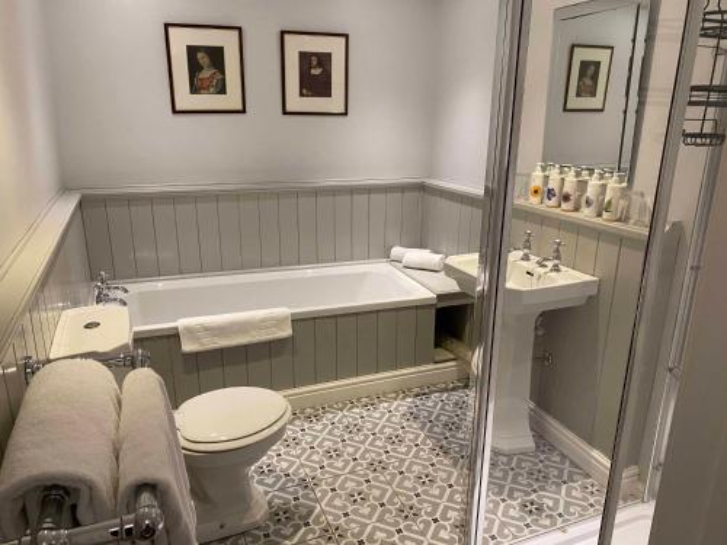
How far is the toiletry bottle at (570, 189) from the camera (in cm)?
233.4
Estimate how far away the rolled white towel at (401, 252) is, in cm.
383.1
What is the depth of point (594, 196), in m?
2.240
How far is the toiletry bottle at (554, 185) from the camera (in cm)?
236.9
